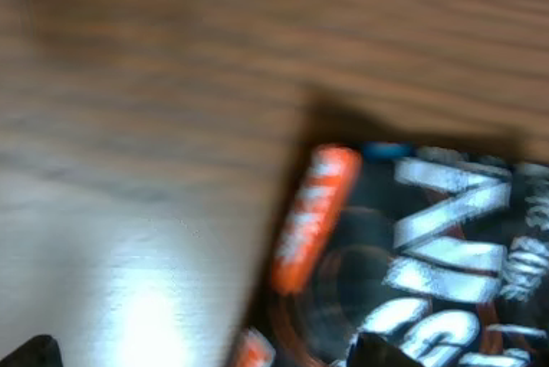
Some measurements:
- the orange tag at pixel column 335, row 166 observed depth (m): 0.18
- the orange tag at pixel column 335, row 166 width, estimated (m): 0.02
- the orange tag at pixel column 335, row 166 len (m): 0.06
